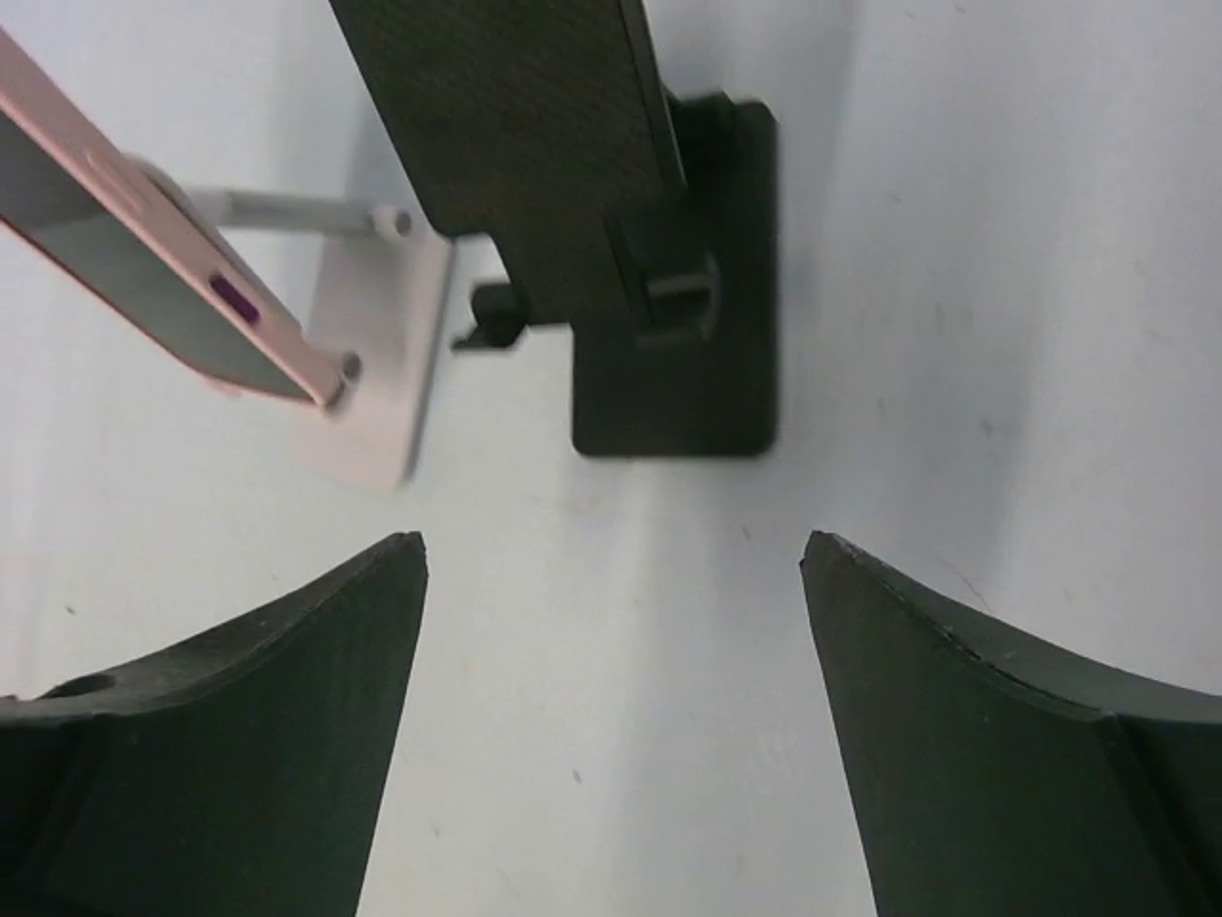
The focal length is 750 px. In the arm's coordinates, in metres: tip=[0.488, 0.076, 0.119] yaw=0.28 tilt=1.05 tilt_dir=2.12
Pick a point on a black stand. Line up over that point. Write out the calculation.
Black stand: pixel (678, 325)
Where the gripper would land: (751, 544)
Gap right in the picture: about 0.004 m
Gap up in the picture: about 0.052 m
Picture right, in the arm's axes = (cos(yaw), sin(yaw)) = (cos(0.28), sin(0.28)) = (0.961, 0.276)
Picture up, in the arm's axes = (-sin(yaw), cos(yaw)) = (-0.276, 0.961)
Move = gap right * picture right + gap up * picture up = 0.004 * (0.961, 0.276) + 0.052 * (-0.276, 0.961) = (-0.011, 0.051) m
Target = tip + move = (0.488, 0.076) + (-0.011, 0.051) = (0.477, 0.127) m
Distance to move = sqrt((-0.011)^2 + 0.051^2) = 0.052 m
Lined up before moving (within 0.02 m)? 0.052 >= 0.02, so no
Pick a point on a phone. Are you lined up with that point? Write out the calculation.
Phone: pixel (153, 249)
Where the gripper would land: (751, 544)
Gap right in the picture: about -0.117 m
Gap up in the picture: about 0.074 m
Picture right, in the arm's axes = (cos(yaw), sin(yaw)) = (cos(0.28), sin(0.28)) = (0.961, 0.276)
Picture up, in the arm's axes = (-sin(yaw), cos(yaw)) = (-0.276, 0.961)
Move = gap right * picture right + gap up * picture up = -0.117 * (0.961, 0.276) + 0.074 * (-0.276, 0.961) = (-0.133, 0.039) m
Target = tip + move = (0.488, 0.076) + (-0.133, 0.039) = (0.355, 0.115) m
Distance to move = sqrt((-0.133)^2 + 0.039^2) = 0.139 m
Lined up (within 0.02 m)? 0.139 >= 0.02, so no
